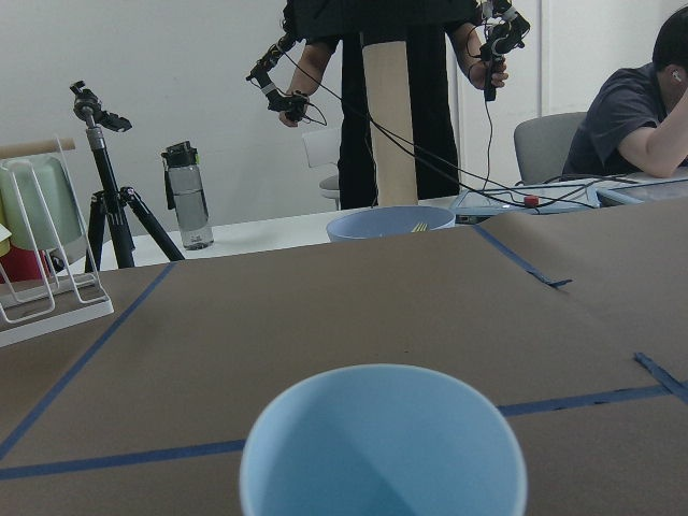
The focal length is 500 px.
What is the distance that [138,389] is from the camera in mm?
358

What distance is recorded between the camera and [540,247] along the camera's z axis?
54.4cm

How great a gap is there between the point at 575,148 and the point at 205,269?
1.384 meters

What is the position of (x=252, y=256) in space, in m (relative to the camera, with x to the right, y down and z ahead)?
(-0.119, -0.006, 0.644)

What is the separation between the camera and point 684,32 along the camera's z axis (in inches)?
49.56

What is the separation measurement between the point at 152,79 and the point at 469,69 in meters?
1.553

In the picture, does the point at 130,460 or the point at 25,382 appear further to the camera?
the point at 25,382

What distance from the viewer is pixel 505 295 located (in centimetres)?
43.9

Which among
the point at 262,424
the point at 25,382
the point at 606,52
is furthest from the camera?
the point at 606,52

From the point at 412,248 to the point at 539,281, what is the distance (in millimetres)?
171

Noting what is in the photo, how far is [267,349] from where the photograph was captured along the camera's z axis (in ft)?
1.287

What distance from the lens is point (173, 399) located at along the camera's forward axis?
0.340 meters

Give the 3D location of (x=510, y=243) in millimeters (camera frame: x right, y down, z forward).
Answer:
(188, -20, 570)

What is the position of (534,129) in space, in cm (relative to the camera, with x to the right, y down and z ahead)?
(70.8, -48.9, 186.2)

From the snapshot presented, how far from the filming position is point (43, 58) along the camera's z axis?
2.211 meters

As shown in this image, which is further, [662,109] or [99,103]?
[662,109]

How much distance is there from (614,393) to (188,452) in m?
0.247

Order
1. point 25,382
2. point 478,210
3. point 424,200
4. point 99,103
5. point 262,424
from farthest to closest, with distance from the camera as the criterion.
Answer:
point 424,200
point 478,210
point 99,103
point 25,382
point 262,424

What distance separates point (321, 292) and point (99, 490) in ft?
0.893

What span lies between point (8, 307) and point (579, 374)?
0.563 m

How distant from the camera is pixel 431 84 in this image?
1.287 meters

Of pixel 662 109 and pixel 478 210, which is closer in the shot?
pixel 478 210

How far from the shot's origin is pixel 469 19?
3.843 ft
